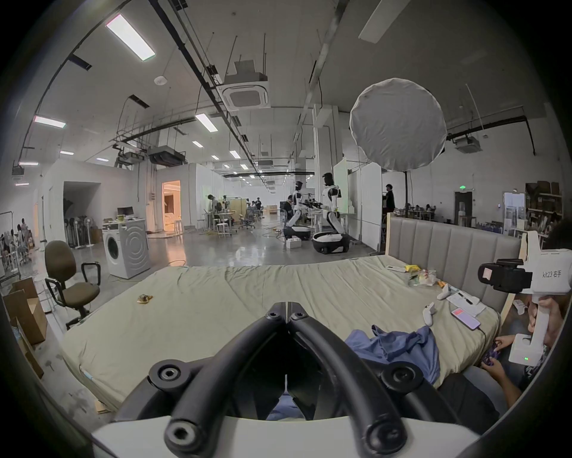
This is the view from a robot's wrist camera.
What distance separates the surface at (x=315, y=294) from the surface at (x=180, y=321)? Around 649 millimeters.
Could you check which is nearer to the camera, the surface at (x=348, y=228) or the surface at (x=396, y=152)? The surface at (x=396, y=152).
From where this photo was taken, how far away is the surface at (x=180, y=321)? Around 554 millimeters.
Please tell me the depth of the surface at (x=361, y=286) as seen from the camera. Around 868 millimeters.
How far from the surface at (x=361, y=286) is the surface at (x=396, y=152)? Around 1152 millimeters.
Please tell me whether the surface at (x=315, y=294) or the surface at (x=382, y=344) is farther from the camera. The surface at (x=315, y=294).
